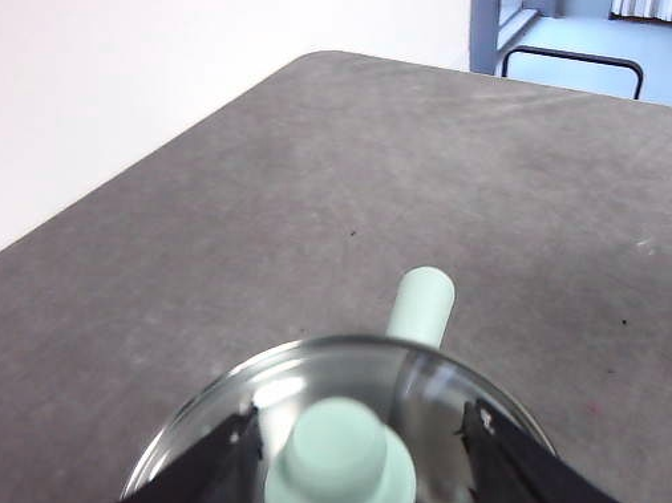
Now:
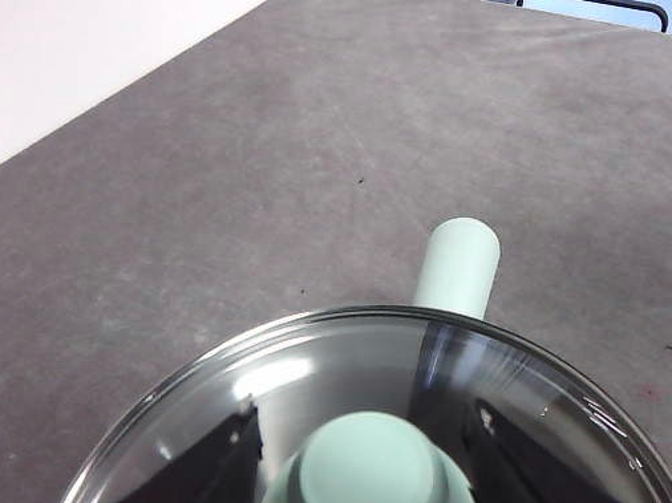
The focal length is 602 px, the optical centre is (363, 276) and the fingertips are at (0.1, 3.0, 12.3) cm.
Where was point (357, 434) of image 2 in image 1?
[331, 410]
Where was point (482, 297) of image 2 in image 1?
[439, 331]
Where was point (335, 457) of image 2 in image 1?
[315, 424]
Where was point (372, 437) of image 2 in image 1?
[341, 413]
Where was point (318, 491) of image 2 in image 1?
[306, 446]
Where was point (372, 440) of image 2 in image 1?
[341, 415]
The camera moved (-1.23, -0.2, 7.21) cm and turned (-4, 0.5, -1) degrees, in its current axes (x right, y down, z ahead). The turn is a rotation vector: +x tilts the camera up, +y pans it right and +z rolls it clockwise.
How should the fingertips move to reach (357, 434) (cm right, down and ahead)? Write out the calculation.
In image 1: (331, 410)
Lens distortion: small
With the camera's turn undone = (331, 410) rotated by (4, -0.5, 1) degrees = (324, 366)
Parallax in y = 366 - 434 = -68 px
Pixels from centre = 366 - 276 = 90 px
Depth = (focal length * move down - pixels from centre * move ahead) / parallax = (602 * (-0.2) - 90 * 7.21) / (-68) = (-120.4 - 648.9) / (-68) = -769.3 / (-68) = 11.3 cm
Right of the camera = (x - centre x) * depth / focal length = (357 - 363) * 11.3 / 602 = -0.1 cm
Down from the camera = (y - centre y) * depth / focal length = (434 - 276) * 11.3 / 602 = 3.0 cm
From the fingertips = (right, down, depth) - fingertips = (-0.1, 3.0, 11.3) - (0.1, 3.0, 12.3) = (-0.2, 0.0, -1.0) cm
Between the fingers? yes
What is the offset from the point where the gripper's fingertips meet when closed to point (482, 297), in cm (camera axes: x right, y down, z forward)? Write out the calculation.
In image 1: (439, 331)
Lens distortion: small
With the camera's turn undone = (439, 331) rotated by (4, -0.5, 1) degrees = (433, 290)
Parallax in x = 433 - 482 = -49 px
Pixels from centre = 433 - 363 = 70 px
Depth = (focal length * move right - pixels from centre * move ahead) / parallax = (602 * (-1.23) - 70 * 7.21) / (-49) = (-740.46 - 504.7) / (-49) = -1245.16 / (-49) = 25.4 cm
Right of the camera = (x - centre x) * depth / focal length = (482 - 363) * 25.4 / 602 = 5.0 cm
Down from the camera = (y - centre y) * depth / focal length = (297 - 276) * 25.4 / 602 = 0.9 cm
From the fingertips = (right, down, depth) - fingertips = (5.0, 0.9, 25.4) - (0.1, 3.0, 12.3) = (4.9, -2.1, 13.1) cm
Between the fingers? no
